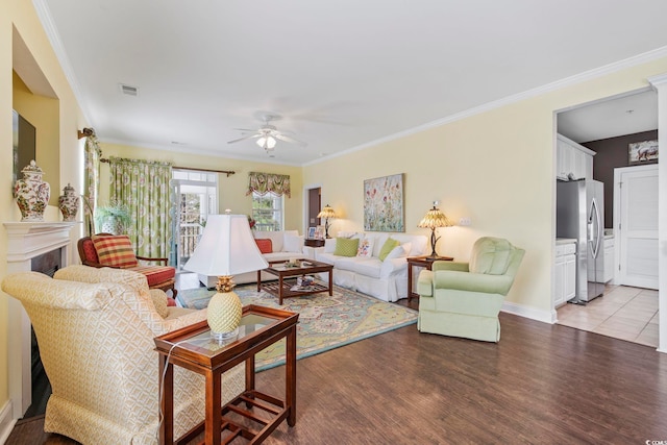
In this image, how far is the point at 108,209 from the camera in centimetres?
503

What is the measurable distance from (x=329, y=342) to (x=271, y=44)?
265 cm

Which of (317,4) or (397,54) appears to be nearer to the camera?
(317,4)

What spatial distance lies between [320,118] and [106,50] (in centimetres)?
248

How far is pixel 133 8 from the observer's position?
2125mm

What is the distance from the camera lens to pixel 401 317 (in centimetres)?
347

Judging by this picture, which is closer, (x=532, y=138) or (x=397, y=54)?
(x=397, y=54)

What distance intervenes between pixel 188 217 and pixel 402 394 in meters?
5.90

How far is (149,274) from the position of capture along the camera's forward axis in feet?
11.7

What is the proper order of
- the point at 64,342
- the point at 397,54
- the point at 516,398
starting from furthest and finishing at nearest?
1. the point at 397,54
2. the point at 516,398
3. the point at 64,342

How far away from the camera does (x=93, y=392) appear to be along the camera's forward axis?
55.1 inches

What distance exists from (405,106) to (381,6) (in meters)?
1.94

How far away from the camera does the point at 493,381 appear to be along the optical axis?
212cm

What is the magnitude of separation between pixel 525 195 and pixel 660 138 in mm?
1153

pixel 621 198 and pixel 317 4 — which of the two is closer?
pixel 317 4

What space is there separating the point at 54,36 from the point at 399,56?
2837 mm

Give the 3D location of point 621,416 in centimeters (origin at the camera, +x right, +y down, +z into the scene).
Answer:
(168, 113, 176)

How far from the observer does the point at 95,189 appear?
4750 millimetres

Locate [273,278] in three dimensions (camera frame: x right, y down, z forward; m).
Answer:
(-1.04, 0.97, 5.23)

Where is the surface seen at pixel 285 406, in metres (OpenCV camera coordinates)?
(-0.27, 1.02, 1.67)

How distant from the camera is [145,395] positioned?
1352mm

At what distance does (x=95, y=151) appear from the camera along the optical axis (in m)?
4.56

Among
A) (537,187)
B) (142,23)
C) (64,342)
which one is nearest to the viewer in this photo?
(64,342)
